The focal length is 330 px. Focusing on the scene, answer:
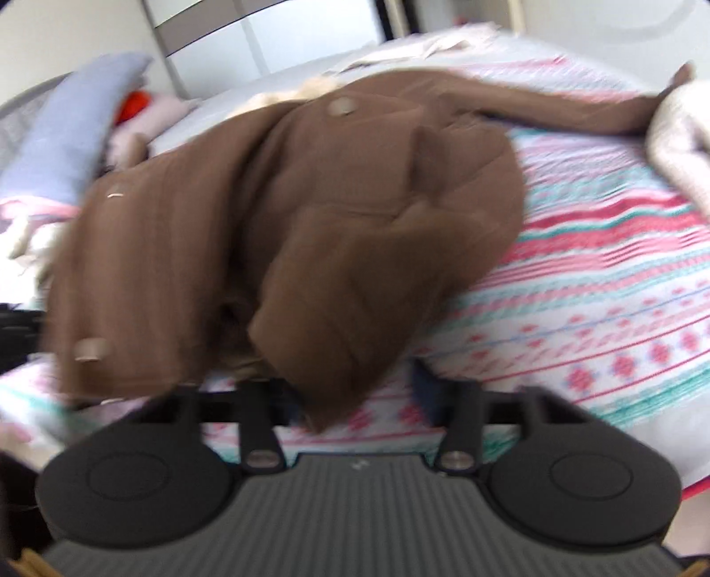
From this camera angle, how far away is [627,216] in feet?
0.59

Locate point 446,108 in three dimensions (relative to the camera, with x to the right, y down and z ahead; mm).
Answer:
(93, -193, 308)

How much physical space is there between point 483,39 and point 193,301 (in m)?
1.11

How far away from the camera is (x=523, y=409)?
7.6cm

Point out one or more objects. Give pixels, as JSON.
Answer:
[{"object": "blue pillow", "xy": [76, 129]}, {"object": "outstretched sleeve", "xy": [555, 107]}]

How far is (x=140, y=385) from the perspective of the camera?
13.9 cm

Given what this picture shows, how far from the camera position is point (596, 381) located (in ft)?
0.41

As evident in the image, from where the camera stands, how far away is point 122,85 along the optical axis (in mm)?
811

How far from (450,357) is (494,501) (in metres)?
0.12

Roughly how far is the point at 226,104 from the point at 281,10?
4.026 ft

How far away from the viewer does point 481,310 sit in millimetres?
172

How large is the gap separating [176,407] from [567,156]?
341mm

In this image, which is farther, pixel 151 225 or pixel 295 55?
pixel 295 55

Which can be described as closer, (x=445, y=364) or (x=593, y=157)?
(x=445, y=364)

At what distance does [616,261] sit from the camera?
0.16m

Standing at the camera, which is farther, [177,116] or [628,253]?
[177,116]

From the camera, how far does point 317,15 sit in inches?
61.87

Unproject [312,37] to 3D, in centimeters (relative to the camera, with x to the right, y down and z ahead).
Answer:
(-31.1, -164.8, 168.8)
